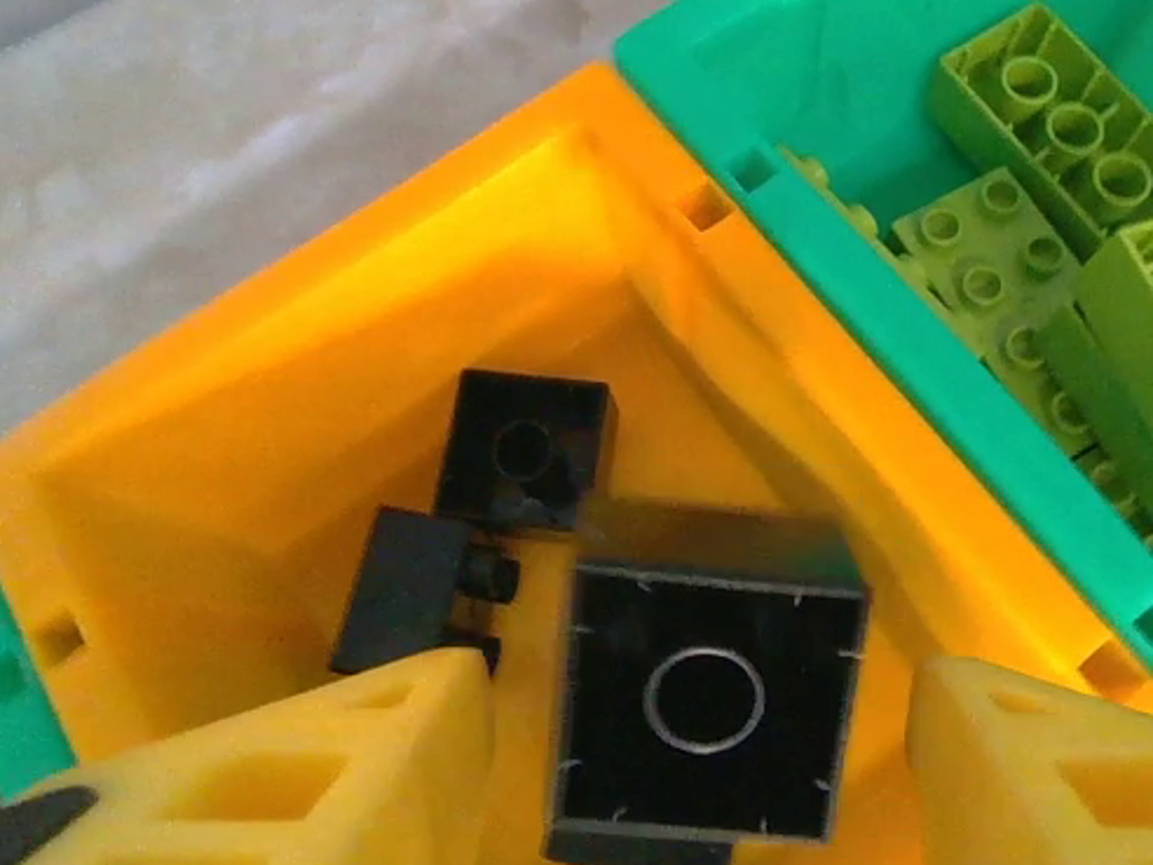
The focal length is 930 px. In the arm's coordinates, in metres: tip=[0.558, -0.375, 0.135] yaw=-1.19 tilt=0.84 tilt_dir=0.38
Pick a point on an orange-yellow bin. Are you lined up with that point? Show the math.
Orange-yellow bin: pixel (308, 380)
Where the gripper would land, going straight down: (701, 720)
Gap right in the picture ~ -0.069 m
Gap up in the picture ~ 0.054 m
Picture right, in the arm's axes = (cos(yaw), sin(yaw)) = (cos(-1.19), sin(-1.19)) = (0.372, -0.928)
Picture up, in the arm's axes = (-sin(yaw), cos(yaw)) = (0.928, 0.372)
Move = gap right * picture right + gap up * picture up = -0.069 * (0.372, -0.928) + 0.054 * (0.928, 0.372) = (0.024, 0.084) m
Target = tip + move = (0.558, -0.375) + (0.024, 0.084) = (0.582, -0.291) m
Distance to move = sqrt(0.024**2 + 0.084**2) = 0.087 m
Lined up (within 0.02 m)? 0.087 >= 0.02, so no
